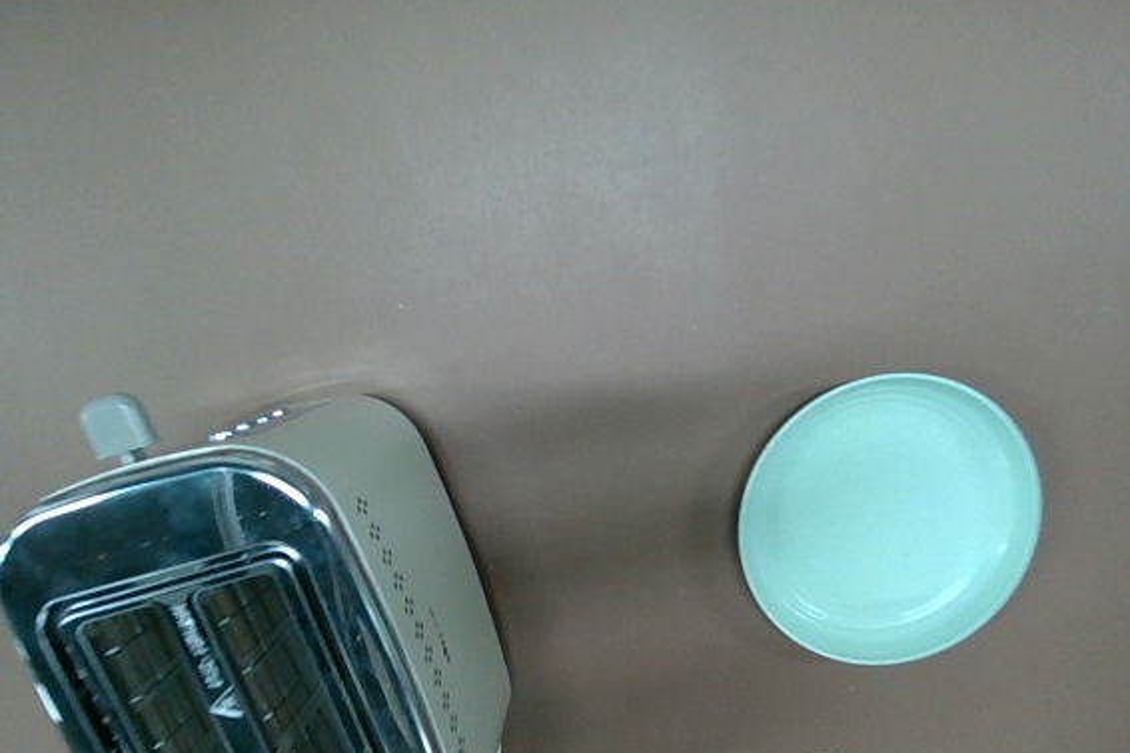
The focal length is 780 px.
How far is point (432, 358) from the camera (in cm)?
48.2
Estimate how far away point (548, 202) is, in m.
0.461
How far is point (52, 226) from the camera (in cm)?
45.2
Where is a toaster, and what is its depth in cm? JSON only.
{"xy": [180, 596], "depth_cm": 32.0}
